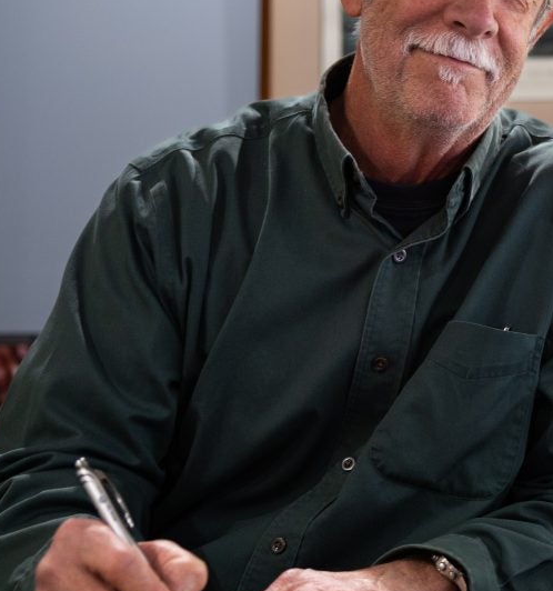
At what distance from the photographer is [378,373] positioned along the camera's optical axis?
140 centimetres

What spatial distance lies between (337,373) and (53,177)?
1.38 metres

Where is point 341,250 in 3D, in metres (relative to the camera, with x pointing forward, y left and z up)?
(1.44, -0.07, 0.05)

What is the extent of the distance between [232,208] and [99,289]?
0.16 m

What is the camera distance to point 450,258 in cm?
143

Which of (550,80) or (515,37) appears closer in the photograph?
(515,37)

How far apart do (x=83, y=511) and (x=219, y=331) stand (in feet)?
0.86

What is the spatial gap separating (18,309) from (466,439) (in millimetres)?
1487

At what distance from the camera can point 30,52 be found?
2.67m

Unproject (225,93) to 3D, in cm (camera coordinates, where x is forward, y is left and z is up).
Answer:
(261, 9, 38)

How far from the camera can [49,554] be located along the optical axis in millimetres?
1068

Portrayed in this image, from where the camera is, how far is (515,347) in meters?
1.37

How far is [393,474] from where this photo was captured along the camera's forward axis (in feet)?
4.45

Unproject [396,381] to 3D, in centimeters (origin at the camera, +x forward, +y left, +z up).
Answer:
(140, -12, -9)

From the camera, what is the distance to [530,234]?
143 cm

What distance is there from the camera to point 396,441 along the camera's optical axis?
4.44 feet

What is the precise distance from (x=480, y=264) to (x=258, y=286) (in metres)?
0.23

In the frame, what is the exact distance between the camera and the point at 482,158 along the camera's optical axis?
1.48m

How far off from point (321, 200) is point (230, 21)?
48.1 inches

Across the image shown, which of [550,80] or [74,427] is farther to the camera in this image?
[550,80]

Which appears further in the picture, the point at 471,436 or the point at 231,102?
the point at 231,102
